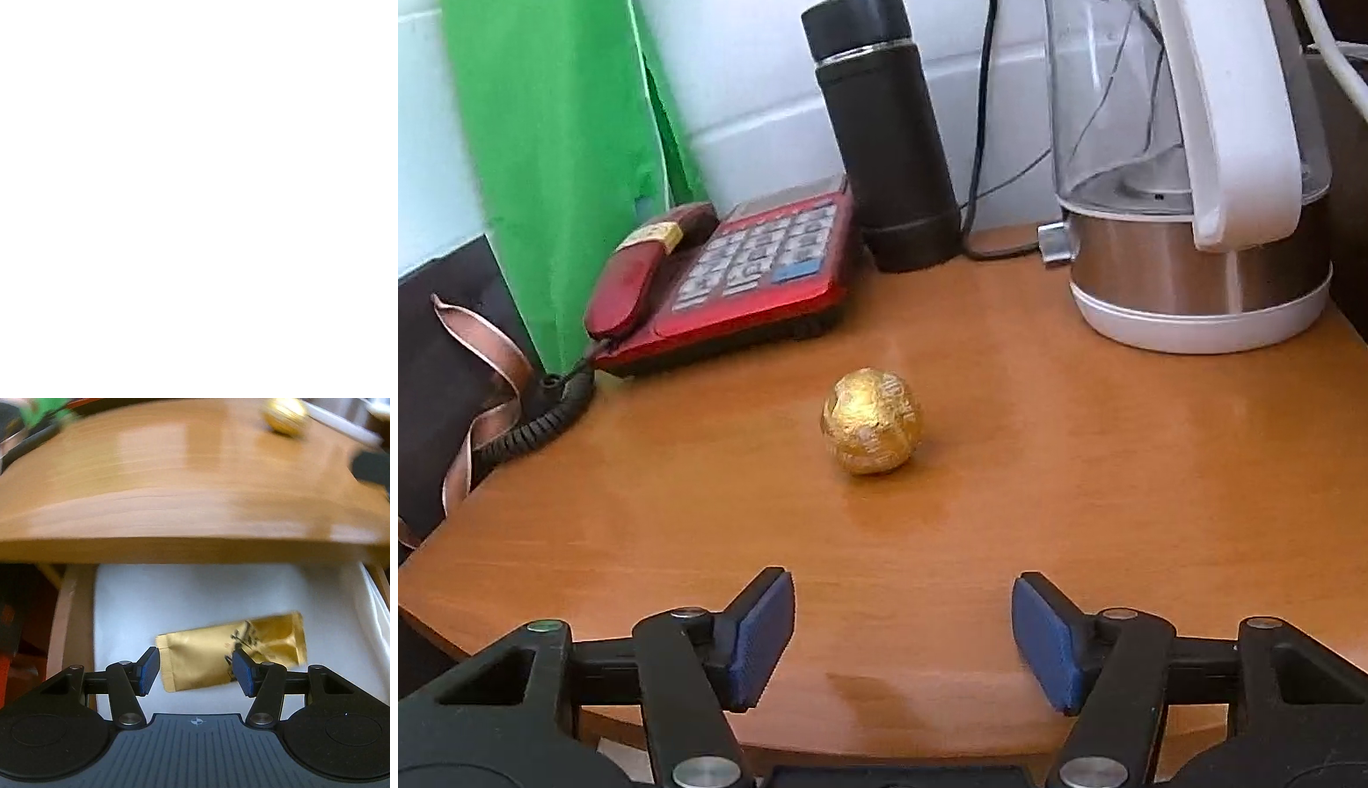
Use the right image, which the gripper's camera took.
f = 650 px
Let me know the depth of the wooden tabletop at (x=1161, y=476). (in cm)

Looks like 19.9 cm.

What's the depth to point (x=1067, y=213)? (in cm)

Point (x=1067, y=213) sits about 28.8 cm away.

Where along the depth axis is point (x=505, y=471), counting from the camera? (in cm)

Maybe 35.1 cm.

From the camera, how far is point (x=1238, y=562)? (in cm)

It's about 15.9 cm away.

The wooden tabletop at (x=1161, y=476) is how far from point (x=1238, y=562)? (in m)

They're about 0.046 m apart.

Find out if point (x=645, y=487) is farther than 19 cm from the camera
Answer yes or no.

yes

